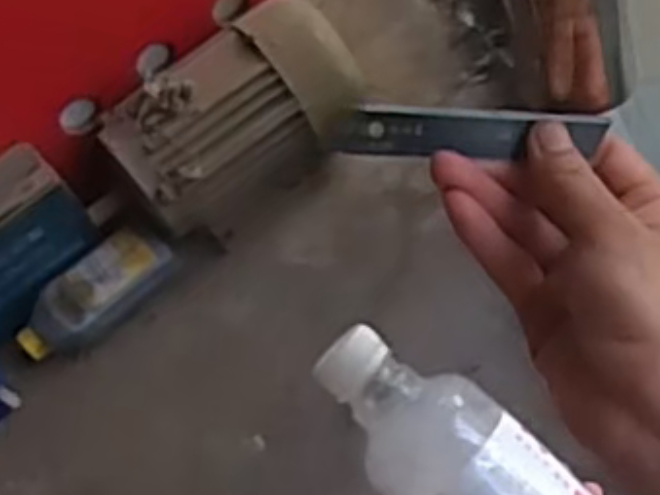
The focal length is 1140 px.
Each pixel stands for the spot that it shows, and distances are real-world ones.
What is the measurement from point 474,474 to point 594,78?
18.2cm

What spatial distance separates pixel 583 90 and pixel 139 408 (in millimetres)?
967

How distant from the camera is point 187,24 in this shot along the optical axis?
1.33 meters

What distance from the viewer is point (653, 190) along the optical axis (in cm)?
40.1

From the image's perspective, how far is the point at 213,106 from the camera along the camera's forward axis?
1.26 meters

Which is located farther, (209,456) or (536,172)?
(209,456)

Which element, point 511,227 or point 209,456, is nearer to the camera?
point 511,227

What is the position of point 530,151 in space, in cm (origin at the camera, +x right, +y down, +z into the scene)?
(7.3, -3.5, 40.5)

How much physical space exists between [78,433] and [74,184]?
276mm

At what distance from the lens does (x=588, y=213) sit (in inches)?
14.59

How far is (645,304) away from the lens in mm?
349

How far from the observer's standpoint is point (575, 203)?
0.38m

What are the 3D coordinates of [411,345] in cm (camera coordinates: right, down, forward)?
(9.5, 11.2, 129.9)

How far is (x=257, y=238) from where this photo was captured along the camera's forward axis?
1419 mm

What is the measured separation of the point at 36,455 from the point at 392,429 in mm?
882

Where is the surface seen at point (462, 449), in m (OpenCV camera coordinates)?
(0.058, 0.087, 0.489)

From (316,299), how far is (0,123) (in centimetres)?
38.7

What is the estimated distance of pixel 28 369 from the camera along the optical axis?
1.34 m

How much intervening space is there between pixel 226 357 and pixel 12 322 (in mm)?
241

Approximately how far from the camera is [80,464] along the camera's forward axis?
4.216ft
